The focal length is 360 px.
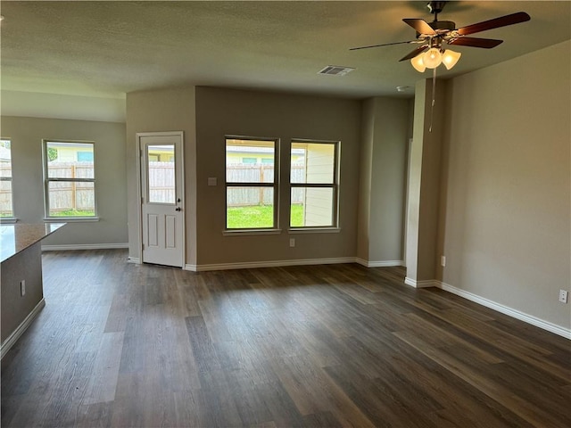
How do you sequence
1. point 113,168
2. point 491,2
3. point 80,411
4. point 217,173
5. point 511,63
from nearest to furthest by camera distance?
point 80,411, point 491,2, point 511,63, point 217,173, point 113,168

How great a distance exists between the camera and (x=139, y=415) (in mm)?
2002

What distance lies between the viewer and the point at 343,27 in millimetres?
2855

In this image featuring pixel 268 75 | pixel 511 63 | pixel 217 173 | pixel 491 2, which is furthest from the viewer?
pixel 217 173

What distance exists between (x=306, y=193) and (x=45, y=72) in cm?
370

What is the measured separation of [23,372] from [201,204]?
3.01m

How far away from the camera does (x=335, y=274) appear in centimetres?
516

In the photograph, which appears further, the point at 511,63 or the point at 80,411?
the point at 511,63

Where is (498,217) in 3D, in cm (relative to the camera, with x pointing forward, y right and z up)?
(376, 221, -3)

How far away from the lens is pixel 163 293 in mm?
4141

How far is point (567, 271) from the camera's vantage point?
3135mm

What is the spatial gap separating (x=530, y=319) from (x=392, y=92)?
10.8ft

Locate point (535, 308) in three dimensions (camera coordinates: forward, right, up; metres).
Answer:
(3.40, 2.35, -0.88)

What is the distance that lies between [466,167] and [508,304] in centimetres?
154

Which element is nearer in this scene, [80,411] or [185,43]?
[80,411]

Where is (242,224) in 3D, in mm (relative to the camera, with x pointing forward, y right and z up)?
(5387, -643, -153)

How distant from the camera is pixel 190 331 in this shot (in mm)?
3131

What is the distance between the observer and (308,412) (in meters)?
2.07

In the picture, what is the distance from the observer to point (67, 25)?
290 cm

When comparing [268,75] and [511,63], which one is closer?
[511,63]

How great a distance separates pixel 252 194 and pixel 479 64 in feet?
10.6

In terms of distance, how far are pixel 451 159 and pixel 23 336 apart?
4657 mm

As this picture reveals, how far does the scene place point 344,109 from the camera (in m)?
5.64
